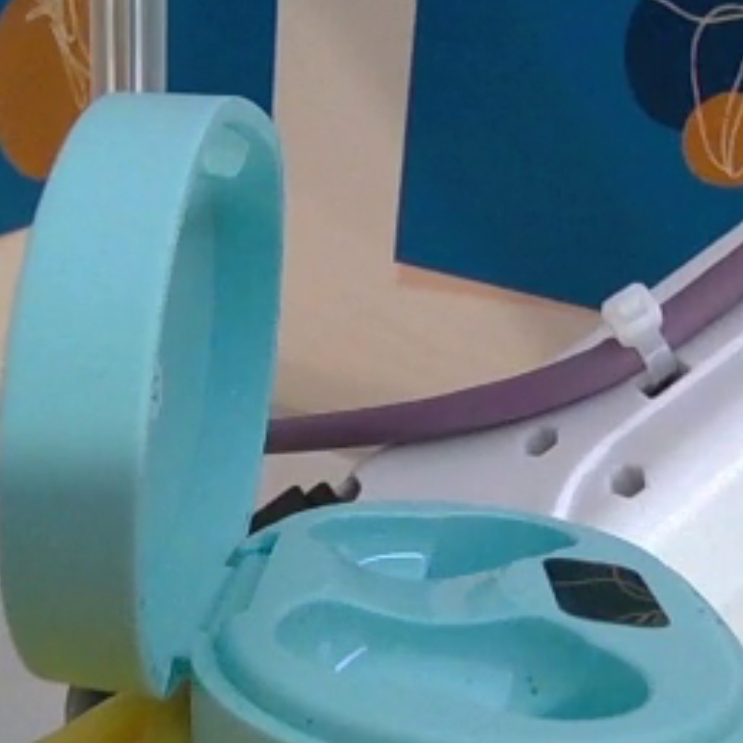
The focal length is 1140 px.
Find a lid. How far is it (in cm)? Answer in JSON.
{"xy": [137, 377], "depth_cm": 7.1}
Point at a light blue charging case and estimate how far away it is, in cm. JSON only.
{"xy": [478, 729], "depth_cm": 7.0}
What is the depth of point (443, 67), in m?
0.788
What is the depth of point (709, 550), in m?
0.173
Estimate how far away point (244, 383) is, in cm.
10.9
